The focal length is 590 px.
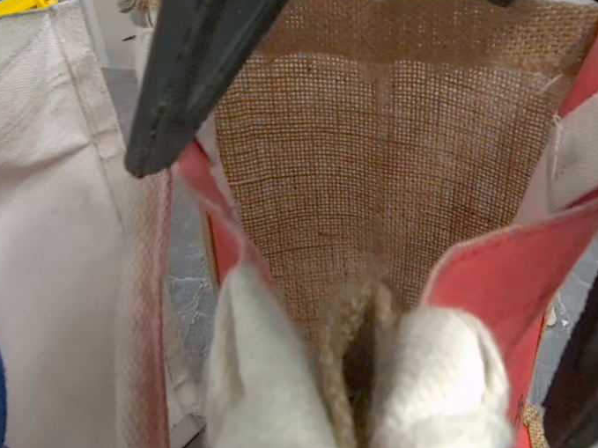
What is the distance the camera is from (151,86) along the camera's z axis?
0.11 m

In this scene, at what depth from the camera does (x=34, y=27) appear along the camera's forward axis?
0.24 m

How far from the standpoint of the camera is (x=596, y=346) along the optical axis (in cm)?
11.1

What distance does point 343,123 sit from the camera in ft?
0.70

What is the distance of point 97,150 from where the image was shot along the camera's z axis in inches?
10.52

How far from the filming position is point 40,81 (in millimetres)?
237
